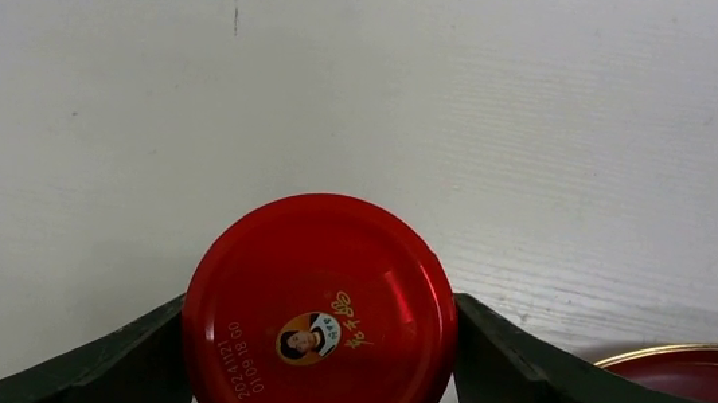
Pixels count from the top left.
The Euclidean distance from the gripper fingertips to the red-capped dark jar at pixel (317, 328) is 3 centimetres.
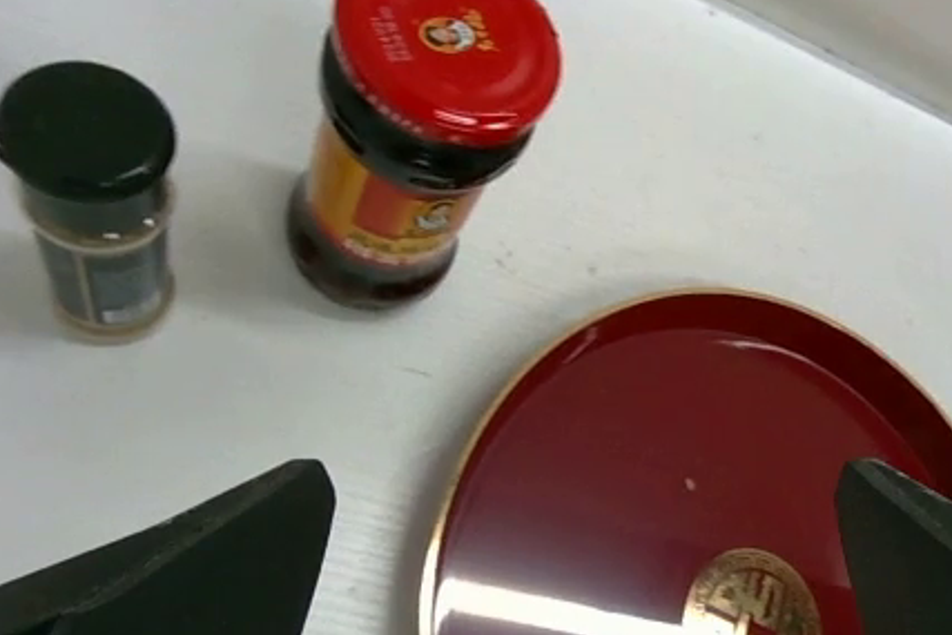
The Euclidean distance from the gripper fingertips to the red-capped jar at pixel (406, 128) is 13 centimetres.
